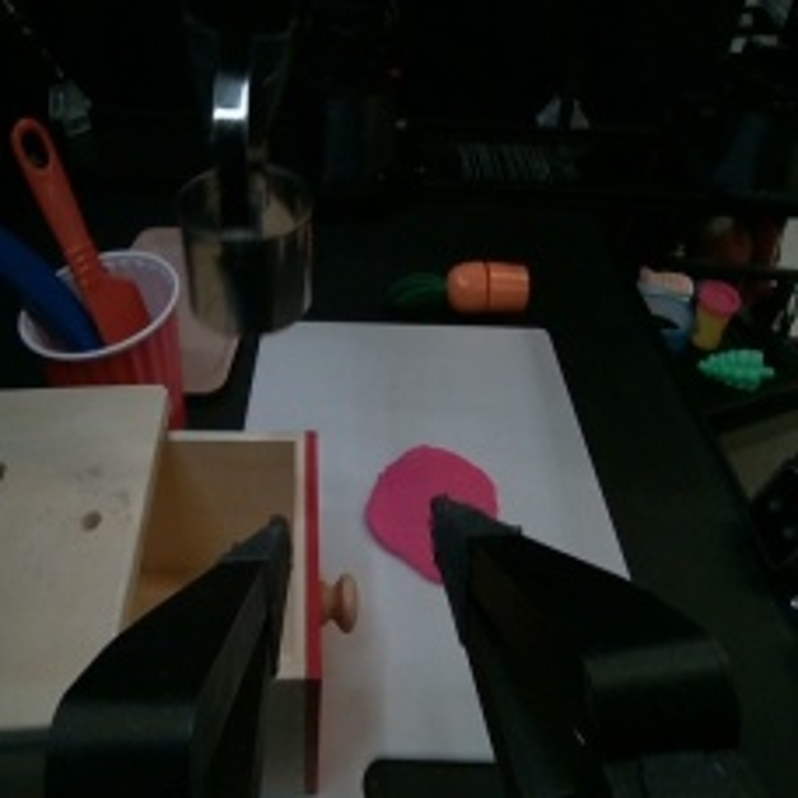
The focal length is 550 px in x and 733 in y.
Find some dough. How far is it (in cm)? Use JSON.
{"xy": [397, 512], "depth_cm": 36.7}
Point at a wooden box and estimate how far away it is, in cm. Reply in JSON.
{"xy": [36, 526], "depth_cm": 23.3}
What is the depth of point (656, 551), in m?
0.365
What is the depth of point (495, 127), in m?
0.778
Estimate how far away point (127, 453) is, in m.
0.258
